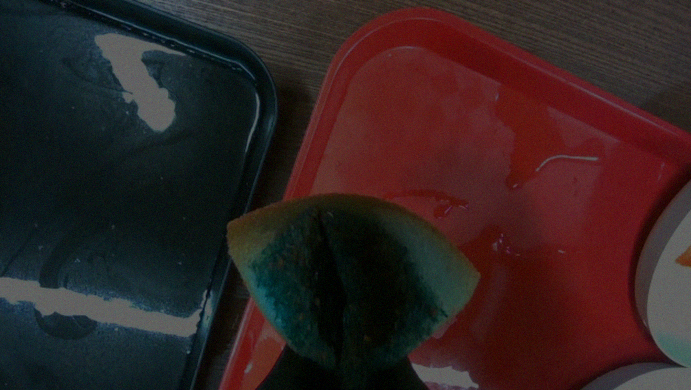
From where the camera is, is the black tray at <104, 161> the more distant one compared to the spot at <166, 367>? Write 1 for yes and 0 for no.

0

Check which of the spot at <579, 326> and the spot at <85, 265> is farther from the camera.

the spot at <579, 326>

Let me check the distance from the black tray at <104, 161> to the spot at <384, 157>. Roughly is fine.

14 cm

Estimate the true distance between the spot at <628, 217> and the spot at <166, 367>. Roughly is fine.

30 cm

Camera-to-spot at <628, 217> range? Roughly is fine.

23 cm

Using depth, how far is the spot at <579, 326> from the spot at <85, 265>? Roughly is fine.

31 cm

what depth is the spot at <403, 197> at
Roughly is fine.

20 cm

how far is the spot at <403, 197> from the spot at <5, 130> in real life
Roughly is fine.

19 cm

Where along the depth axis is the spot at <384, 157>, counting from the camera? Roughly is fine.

19 cm

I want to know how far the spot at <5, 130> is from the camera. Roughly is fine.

16 cm

